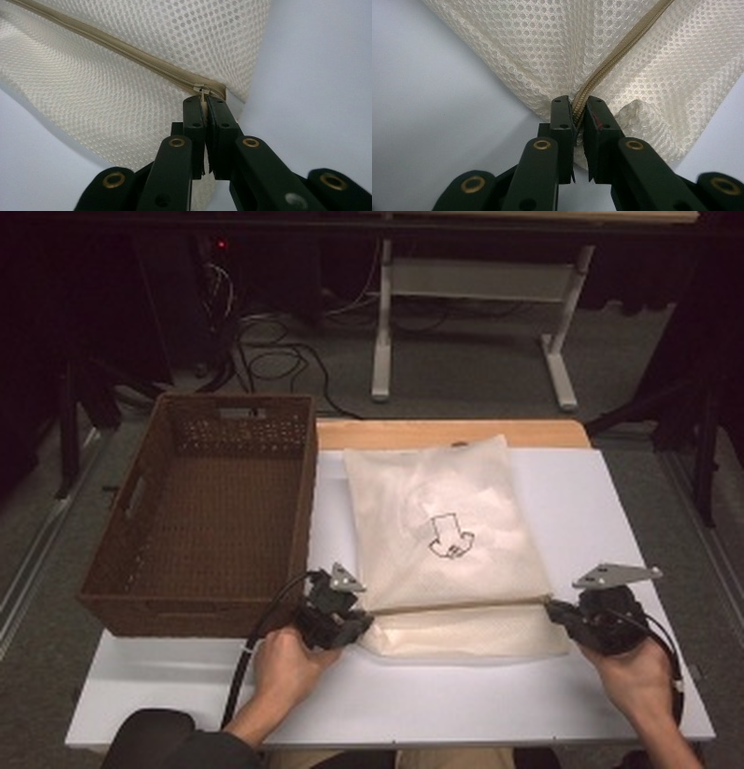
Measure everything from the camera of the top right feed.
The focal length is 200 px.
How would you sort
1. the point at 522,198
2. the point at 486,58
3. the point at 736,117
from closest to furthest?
the point at 522,198
the point at 486,58
the point at 736,117

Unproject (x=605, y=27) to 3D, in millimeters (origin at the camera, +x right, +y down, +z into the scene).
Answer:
(21, -35, 91)

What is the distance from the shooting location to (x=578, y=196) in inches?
4.31

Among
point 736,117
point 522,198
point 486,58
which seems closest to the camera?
point 522,198

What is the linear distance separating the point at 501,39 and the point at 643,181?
9.1 cm

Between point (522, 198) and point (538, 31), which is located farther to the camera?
point (538, 31)

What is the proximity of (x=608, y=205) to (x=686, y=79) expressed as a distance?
0.289 ft

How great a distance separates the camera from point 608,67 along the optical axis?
9.9 centimetres

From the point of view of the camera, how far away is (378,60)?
0.118 meters

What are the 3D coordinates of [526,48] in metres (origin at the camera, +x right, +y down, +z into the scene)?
(-0.016, -0.030, 0.106)

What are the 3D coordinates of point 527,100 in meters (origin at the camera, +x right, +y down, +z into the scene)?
(-0.015, -0.003, 0.103)

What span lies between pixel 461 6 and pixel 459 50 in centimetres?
3.2

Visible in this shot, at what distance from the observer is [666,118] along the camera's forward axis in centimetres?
10.9

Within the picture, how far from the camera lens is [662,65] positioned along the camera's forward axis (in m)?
0.126

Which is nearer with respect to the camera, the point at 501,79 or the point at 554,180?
the point at 554,180

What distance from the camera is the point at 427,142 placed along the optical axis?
0.354 ft

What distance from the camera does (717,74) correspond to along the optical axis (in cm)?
12.6

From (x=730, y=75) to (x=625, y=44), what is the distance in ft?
0.276

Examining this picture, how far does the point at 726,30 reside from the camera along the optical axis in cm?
14.8

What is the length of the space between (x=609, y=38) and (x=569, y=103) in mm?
36

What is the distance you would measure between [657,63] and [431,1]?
0.133 metres

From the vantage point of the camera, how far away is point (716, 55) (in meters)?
0.135

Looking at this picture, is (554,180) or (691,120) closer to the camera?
(554,180)
